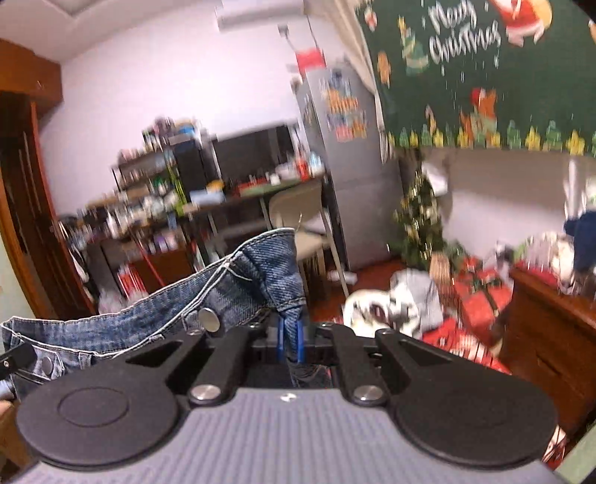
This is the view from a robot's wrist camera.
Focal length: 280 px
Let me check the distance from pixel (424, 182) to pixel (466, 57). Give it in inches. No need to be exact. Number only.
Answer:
34
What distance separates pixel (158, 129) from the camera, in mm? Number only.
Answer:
1992
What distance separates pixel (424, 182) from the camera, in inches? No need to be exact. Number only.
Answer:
59
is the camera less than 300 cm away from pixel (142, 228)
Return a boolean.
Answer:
true
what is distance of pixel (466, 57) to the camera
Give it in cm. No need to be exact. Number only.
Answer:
73
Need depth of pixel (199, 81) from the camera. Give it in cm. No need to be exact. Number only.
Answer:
200
